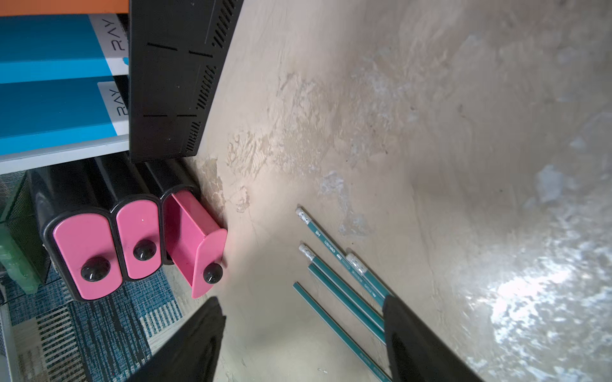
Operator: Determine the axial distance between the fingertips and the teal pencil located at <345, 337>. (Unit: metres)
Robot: 0.069
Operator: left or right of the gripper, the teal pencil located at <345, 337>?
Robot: right
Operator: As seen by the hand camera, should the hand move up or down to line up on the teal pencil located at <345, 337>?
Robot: down
